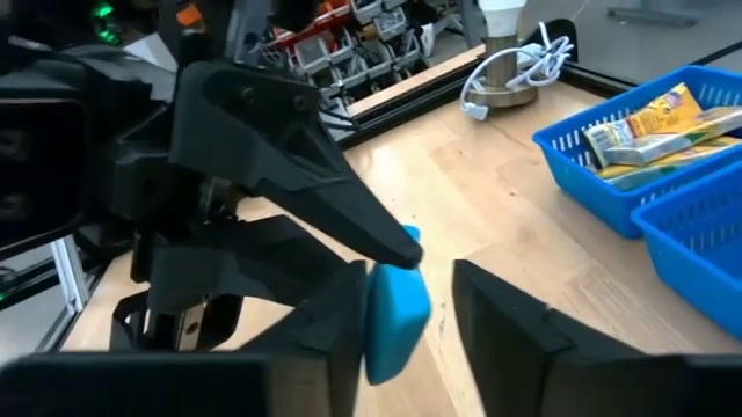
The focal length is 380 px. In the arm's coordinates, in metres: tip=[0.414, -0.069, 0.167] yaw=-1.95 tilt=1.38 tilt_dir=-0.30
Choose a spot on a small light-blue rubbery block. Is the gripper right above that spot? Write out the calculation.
Small light-blue rubbery block: pixel (394, 313)
Where the gripper would land: (409, 275)
Error right in the picture ~ -0.002 m
Error up in the picture ~ -0.021 m
Picture right, in the arm's axes = (cos(yaw), sin(yaw)) = (cos(-1.95), sin(-1.95)) = (-0.370, -0.929)
Picture up, in the arm's axes = (-sin(yaw), cos(yaw)) = (0.929, -0.370)
Move = error right * picture right + error up * picture up = -0.002 * (-0.370, -0.929) + (-0.021) * (0.929, -0.370) = (-0.019, 0.010) m
Goal = tip + move = (0.414, -0.069) + (-0.019, 0.010) = (0.395, -0.059) m
Length of the move = sqrt((-0.019)**2 + 0.010**2) = 0.021 m
Lined up (within 0.02 m)? 0.021 >= 0.02, so no
